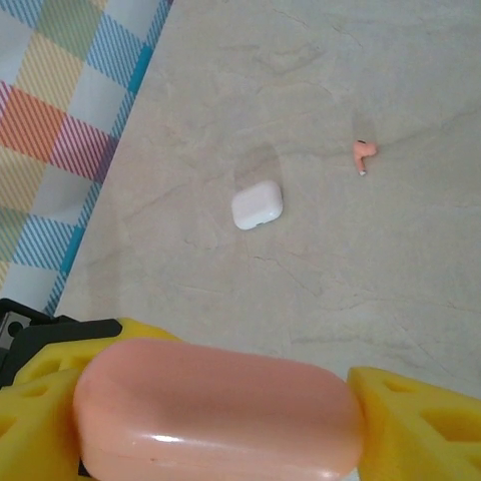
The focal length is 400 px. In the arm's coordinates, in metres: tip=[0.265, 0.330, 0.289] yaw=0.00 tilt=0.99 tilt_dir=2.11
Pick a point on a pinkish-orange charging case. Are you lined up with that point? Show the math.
Pinkish-orange charging case: pixel (214, 406)
Where the gripper would land if lowered straight down: (216, 390)
Gap right in the picture ~ 0.014 m
Gap up in the picture ~ -0.002 m
Picture right, in the arm's axes = (cos(yaw), sin(yaw)) = (cos(0.00), sin(0.00)) = (1.000, 0.000)
Picture up, in the arm's axes = (-sin(yaw), cos(yaw)) = (0.000, 1.000)
Move = gap right * picture right + gap up * picture up = 0.014 * (1.000, 0.000) + (-0.002) * (0.000, 1.000) = (0.014, -0.002) m
Target = tip + move = (0.265, 0.330) + (0.014, -0.002) = (0.279, 0.328) m
Distance to move = sqrt(0.014**2 + (-0.002)**2) = 0.014 m
Lined up (within 0.02 m)? 0.014 < 0.02, so yes
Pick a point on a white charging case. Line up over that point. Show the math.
White charging case: pixel (256, 204)
Where the gripper would land if lowered straight down: (216, 390)
Gap right in the picture ~ -0.139 m (measured in the arm's xy plane; from this camera angle, the point appears right of the landing spot)
Gap up in the picture ~ 0.178 m
Picture right, in the arm's axes = (cos(yaw), sin(yaw)) = (cos(0.00), sin(0.00)) = (1.000, 0.000)
Picture up, in the arm's axes = (-sin(yaw), cos(yaw)) = (0.000, 1.000)
Move = gap right * picture right + gap up * picture up = -0.139 * (1.000, 0.000) + 0.178 * (0.000, 1.000) = (-0.139, 0.178) m
Target = tip + move = (0.265, 0.330) + (-0.139, 0.178) = (0.126, 0.508) m
Distance to move = sqrt((-0.139)**2 + 0.178**2) = 0.226 m
Already lined up (within 0.02 m)? 0.226 >= 0.02, so no
